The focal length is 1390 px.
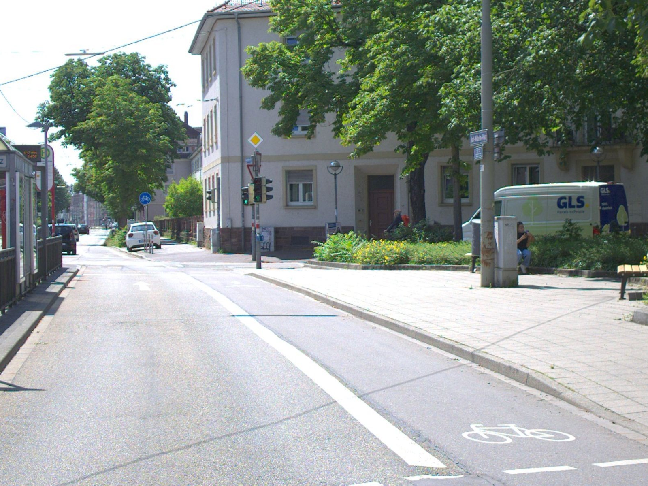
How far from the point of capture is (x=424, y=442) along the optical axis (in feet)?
33.0

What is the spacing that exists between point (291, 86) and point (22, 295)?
104 ft

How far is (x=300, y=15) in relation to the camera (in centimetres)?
5123

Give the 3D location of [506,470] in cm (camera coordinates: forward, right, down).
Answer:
(893, 117, 145)

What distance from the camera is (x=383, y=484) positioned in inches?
329

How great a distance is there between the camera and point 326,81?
50.7 metres

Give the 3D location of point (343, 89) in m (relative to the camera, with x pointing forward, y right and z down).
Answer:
(51.09, 0.72, -5.61)

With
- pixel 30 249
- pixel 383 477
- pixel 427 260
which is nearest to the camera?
pixel 383 477

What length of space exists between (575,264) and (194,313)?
10.4m

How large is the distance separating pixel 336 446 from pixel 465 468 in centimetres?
114

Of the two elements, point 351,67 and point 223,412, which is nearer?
point 223,412

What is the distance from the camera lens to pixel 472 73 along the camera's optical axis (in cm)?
3647

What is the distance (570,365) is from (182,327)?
724 cm

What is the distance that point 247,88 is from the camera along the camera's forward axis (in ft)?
196

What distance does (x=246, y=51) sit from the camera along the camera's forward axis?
59.6m

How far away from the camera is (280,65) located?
52.5 m

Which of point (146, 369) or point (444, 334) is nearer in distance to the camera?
point (146, 369)

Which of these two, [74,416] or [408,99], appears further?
[408,99]

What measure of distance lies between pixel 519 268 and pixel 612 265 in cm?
268

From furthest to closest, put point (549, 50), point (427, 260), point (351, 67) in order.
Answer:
point (351, 67) → point (427, 260) → point (549, 50)

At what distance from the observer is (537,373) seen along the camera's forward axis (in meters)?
13.4

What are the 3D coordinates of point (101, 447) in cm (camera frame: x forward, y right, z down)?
(959, -154, 141)

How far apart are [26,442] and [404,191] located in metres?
49.3
